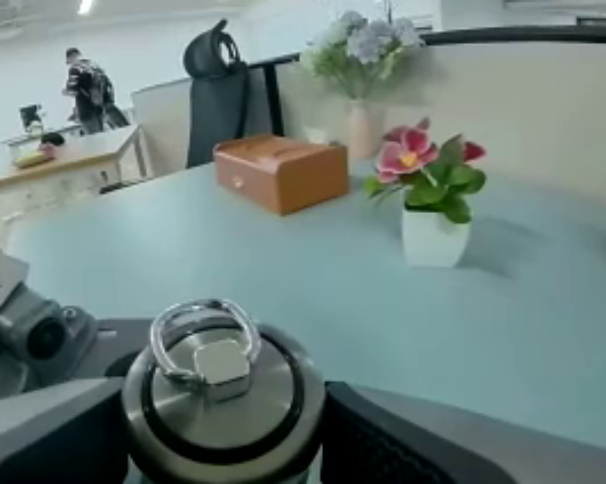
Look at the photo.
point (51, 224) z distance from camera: 22 inches
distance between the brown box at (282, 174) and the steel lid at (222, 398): 18 inches
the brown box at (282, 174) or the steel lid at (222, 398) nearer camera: The steel lid
